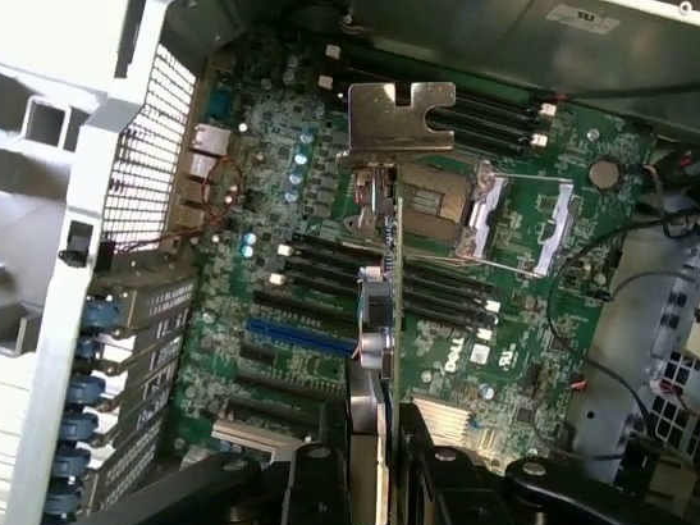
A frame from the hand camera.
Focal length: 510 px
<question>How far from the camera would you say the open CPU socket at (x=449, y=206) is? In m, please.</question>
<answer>Somewhere near 0.354 m.</answer>
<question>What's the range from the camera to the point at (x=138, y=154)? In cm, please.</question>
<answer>It's 26.0 cm away.</answer>
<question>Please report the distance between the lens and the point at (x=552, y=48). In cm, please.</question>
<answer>Estimated at 28.3 cm.</answer>
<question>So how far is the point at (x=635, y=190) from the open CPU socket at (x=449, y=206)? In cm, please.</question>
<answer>Around 12.9 cm.</answer>
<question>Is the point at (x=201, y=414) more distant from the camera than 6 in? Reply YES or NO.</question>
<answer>YES</answer>
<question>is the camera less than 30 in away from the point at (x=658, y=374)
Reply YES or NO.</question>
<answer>YES</answer>
